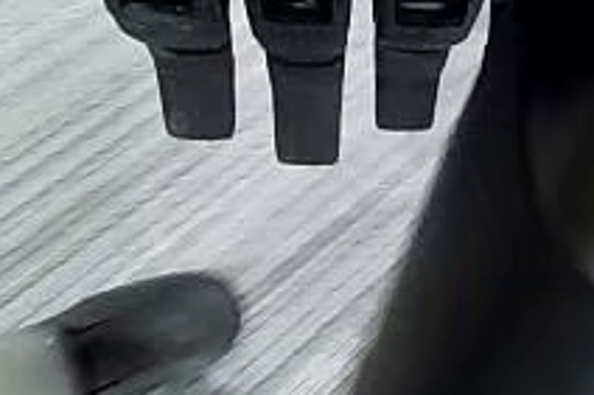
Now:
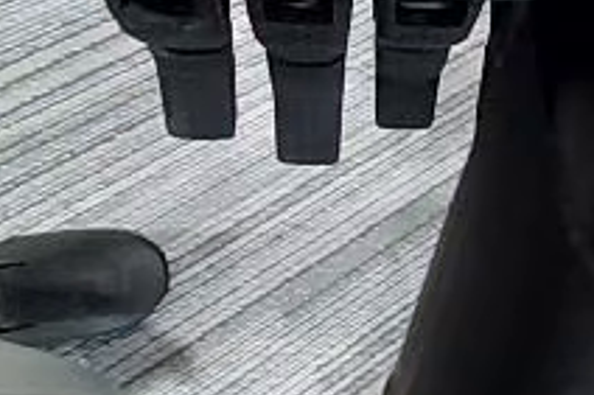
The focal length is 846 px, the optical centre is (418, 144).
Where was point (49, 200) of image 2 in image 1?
[120, 251]
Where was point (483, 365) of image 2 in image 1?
on the gripper
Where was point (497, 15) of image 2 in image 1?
on the gripper
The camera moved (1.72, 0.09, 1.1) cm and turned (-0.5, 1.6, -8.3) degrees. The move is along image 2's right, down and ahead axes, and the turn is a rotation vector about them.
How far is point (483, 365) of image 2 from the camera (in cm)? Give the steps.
Match in image 1: it moves with the camera, so can't triangulate
Estimated depth ≈ 7.5 cm
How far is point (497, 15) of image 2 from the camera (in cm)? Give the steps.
Match in image 1: it moves with the camera, so can't triangulate
Estimated depth ≈ 9.3 cm
